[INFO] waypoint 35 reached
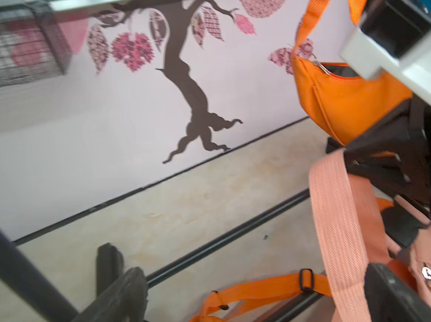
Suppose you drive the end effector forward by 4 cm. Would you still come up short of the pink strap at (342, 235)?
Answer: yes
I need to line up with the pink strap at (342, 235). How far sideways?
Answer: 7.7 cm to the right
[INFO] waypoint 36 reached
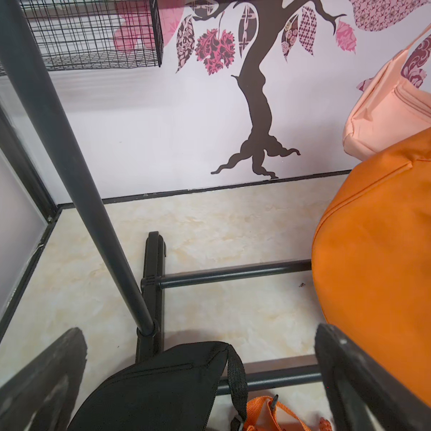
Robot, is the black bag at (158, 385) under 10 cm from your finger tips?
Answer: no
